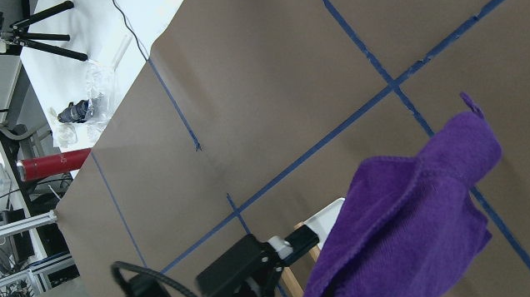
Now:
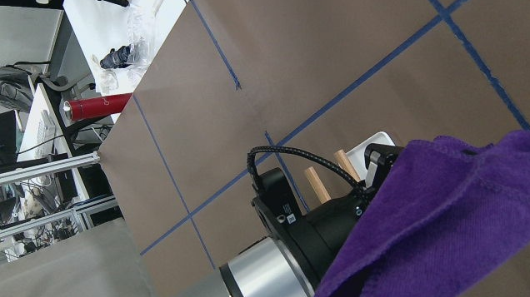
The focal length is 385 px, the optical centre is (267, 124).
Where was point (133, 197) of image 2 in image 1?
[92, 259]
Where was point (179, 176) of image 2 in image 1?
[140, 238]
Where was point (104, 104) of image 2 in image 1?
[61, 162]
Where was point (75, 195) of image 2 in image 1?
[31, 253]
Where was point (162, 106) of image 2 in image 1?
[122, 165]
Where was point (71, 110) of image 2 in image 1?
[24, 169]
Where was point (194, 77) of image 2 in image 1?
[154, 137]
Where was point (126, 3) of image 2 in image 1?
[84, 58]
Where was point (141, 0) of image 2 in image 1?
[100, 54]
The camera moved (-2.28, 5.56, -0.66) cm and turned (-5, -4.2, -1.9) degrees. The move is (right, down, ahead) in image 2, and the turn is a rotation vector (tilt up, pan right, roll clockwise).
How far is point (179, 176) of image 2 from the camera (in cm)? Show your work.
Match in image 1: (140, 238)
Lens distortion: small
With the camera's turn undone = (140, 238) rotated by (5, 4.2, 1.9) degrees = (170, 197)
Disparity in y = 197 - 176 = 21 px
Pixels from centre = 197 - 124 = 73 px
Depth = (focal length × move down - pixels from centre × move ahead) / disparity = (385 × 5.56 - 73 × (-0.66)) / 21 = (2140.6 - (-48.18)) / 21 = 2188.78 / 21 = 104.2 cm
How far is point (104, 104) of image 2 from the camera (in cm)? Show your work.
Match in image 1: (61, 162)
Lens distortion: small
With the camera's turn undone = (61, 162) rotated by (5, 4.2, 1.9) degrees = (96, 121)
Disparity in y = 121 - 104 = 17 px
Pixels from centre = 121 - 124 = -3 px
Depth = (focal length × move down - pixels from centre × move ahead) / disparity = (385 × 5.56 - (-3) × (-0.66)) / 17 = (2140.6 - 1.98) / 17 = 2138.62 / 17 = 125.8 cm
